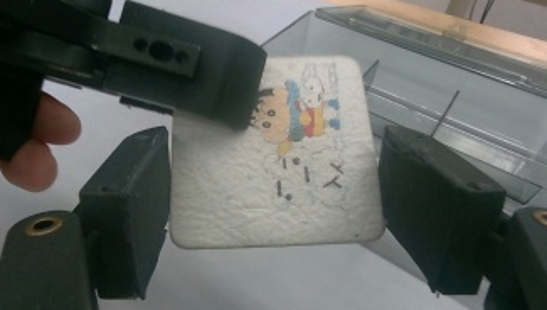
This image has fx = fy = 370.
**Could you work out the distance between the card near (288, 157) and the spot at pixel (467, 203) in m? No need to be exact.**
0.04

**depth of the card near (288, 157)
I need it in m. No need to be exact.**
0.09

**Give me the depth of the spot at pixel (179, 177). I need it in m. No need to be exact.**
0.09

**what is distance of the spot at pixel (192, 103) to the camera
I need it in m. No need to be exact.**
0.09

